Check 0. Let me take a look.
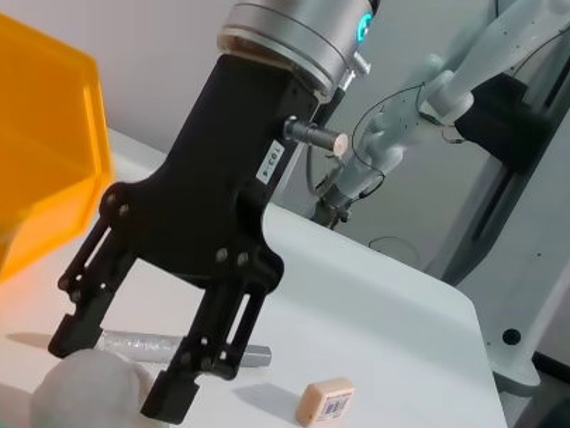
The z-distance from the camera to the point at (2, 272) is 15.9 in.
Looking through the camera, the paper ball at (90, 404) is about 13.3 in away.
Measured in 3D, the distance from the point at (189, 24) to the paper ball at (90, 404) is 21.5 in.
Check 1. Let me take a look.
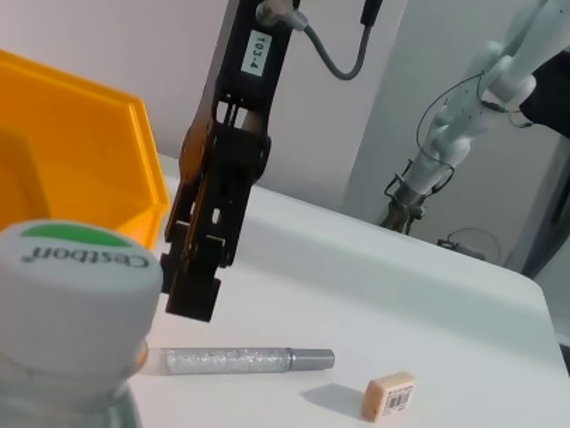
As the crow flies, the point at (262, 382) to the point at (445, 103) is 64.5 in.
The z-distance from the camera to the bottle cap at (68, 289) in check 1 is 5.8 in.
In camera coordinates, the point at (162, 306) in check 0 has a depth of 20.5 in.
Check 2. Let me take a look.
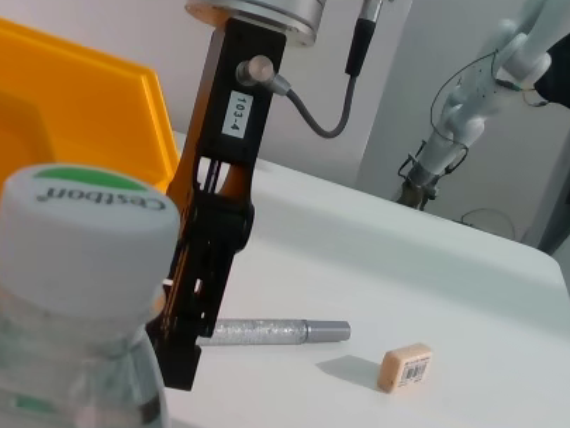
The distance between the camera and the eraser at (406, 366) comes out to 18.8 in.
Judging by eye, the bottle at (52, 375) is 6.1 in from the camera.
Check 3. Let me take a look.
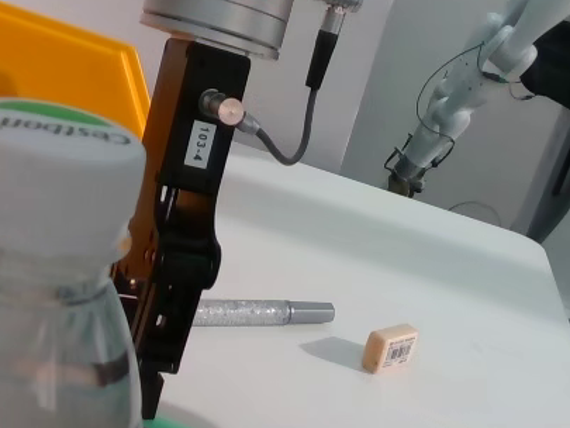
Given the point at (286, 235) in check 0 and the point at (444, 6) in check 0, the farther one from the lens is the point at (444, 6) in check 0.
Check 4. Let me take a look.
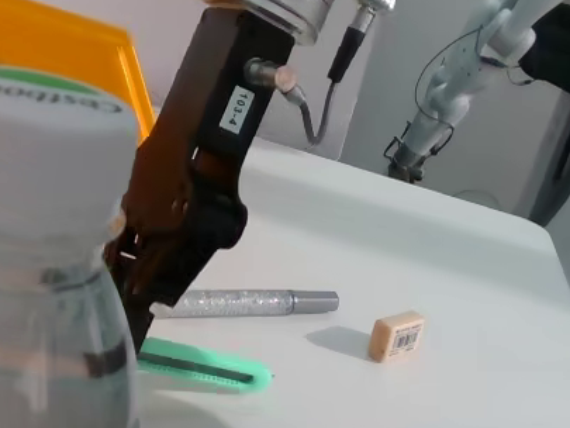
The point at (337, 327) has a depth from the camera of 19.2 in.
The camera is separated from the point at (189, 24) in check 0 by 32.3 in.
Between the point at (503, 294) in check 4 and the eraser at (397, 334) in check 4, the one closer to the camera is the eraser at (397, 334) in check 4.
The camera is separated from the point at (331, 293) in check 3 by 21.9 in.
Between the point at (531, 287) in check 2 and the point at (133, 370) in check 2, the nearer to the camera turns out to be the point at (133, 370) in check 2.
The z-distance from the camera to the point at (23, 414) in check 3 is 5.7 in.
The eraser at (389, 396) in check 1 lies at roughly 19.0 in from the camera.
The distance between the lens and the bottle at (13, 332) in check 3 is 5.7 in.
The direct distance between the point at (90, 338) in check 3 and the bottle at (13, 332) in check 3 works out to 0.6 in.
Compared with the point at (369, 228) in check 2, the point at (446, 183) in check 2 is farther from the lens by 59.4 in.
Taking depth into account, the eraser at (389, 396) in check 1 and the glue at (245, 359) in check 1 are 3.3 in apart.
